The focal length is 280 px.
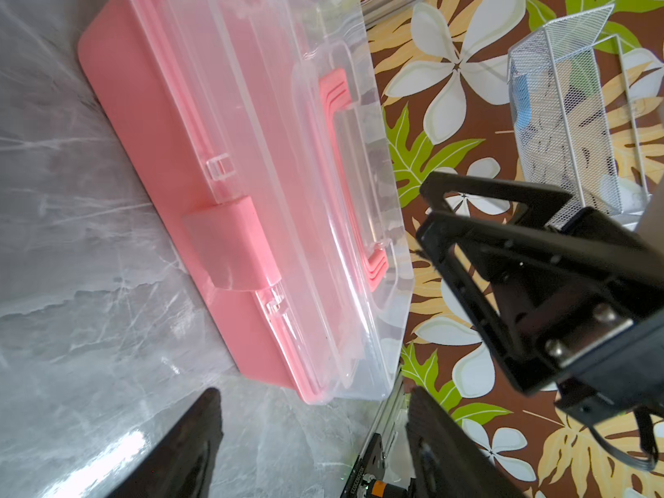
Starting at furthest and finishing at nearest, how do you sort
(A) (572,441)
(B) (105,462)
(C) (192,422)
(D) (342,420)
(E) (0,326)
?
(A) (572,441), (D) (342,420), (B) (105,462), (E) (0,326), (C) (192,422)

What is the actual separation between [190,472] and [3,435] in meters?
0.116

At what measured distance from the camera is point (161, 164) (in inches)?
5.96

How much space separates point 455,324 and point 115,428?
0.607 metres

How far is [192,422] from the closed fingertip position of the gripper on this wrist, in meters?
0.038

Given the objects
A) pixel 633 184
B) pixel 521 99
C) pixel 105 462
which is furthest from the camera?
pixel 633 184

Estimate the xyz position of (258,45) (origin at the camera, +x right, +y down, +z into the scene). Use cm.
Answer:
(-3.1, -8.0, 11.5)

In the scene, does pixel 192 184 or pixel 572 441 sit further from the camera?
pixel 572 441

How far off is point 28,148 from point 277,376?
0.613 ft

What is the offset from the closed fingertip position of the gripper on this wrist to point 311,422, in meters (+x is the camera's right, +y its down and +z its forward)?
(-0.018, 0.139, 0.234)

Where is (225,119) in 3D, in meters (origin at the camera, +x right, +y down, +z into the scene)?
(-0.050, -0.057, 0.128)

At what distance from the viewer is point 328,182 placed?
0.136 m

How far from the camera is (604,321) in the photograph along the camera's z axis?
0.344 ft

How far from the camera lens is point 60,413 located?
131mm

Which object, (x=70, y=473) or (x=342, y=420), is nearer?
(x=70, y=473)

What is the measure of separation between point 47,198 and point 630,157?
2.324 ft

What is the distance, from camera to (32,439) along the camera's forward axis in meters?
0.121

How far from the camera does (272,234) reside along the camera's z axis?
0.489ft

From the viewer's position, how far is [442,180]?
18.0 centimetres

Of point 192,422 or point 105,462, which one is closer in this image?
point 192,422

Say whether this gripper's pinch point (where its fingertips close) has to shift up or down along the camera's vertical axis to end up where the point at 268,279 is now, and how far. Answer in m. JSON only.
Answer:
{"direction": "up", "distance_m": 0.034}

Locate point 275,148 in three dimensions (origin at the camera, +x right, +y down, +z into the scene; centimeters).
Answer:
(-2.7, -4.4, 13.0)

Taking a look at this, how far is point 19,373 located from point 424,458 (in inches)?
6.82

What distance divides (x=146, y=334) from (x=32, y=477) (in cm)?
7.2

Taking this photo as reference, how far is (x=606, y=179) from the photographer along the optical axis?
19.02 inches

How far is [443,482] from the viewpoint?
0.078 metres

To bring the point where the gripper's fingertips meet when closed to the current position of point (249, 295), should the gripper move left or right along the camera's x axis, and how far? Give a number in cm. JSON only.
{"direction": "left", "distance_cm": 4.5}
